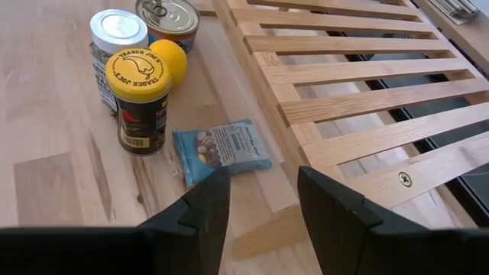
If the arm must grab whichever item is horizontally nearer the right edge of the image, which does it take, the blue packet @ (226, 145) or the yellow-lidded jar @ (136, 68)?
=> The blue packet
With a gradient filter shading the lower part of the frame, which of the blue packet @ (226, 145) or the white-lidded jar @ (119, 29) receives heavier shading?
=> The blue packet
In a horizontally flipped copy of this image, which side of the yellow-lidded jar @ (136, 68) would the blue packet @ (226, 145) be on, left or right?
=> Left
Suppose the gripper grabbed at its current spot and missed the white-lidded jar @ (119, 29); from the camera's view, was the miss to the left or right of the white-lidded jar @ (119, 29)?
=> Right
